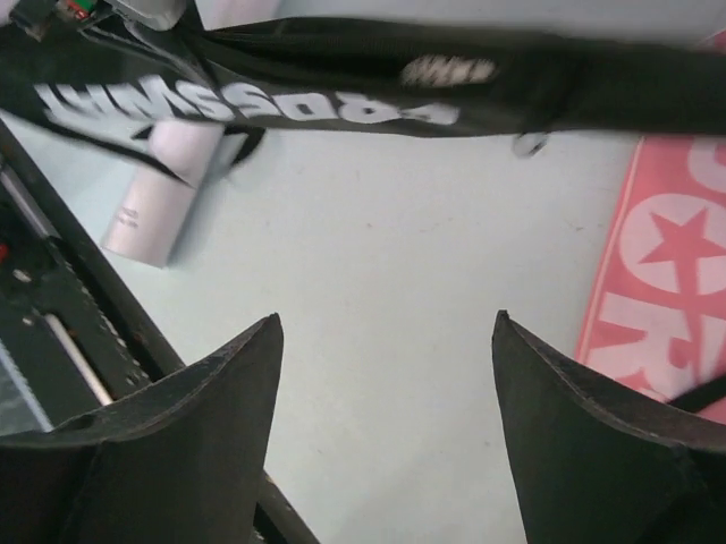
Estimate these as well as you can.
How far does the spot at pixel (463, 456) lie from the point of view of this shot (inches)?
18 inches
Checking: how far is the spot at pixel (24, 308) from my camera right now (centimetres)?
60 centimetres
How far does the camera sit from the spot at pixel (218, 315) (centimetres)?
54 centimetres
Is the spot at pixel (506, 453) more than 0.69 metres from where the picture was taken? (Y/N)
N
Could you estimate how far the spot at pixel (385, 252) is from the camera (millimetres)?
513 millimetres
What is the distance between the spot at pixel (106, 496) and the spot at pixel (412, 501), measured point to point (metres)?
0.45 metres
